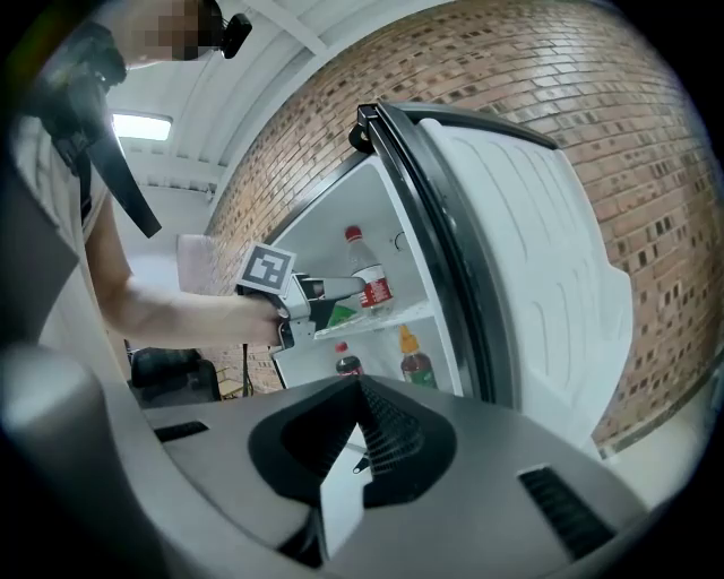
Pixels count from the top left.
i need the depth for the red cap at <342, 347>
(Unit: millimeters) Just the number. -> 384
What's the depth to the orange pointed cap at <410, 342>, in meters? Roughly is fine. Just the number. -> 0.28
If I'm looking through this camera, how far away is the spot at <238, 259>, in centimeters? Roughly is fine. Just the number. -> 113
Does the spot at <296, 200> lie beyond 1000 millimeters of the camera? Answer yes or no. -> No
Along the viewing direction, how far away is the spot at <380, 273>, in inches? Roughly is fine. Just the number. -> 12
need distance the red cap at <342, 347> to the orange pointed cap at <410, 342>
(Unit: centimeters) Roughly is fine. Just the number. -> 17
